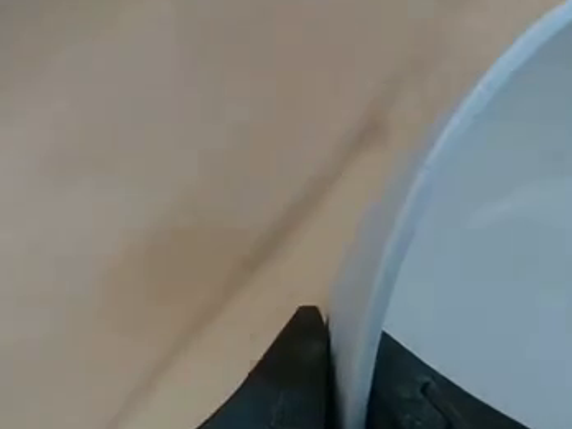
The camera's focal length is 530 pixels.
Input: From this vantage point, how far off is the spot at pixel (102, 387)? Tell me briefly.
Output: Approximately 26.2 cm.
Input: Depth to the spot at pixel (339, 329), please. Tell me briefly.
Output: I'd say 9.1 cm.
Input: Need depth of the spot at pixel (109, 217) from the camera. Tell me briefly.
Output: Close to 26.7 cm.
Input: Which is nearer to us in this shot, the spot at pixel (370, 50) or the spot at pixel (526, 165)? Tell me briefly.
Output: The spot at pixel (526, 165), by the look of it.
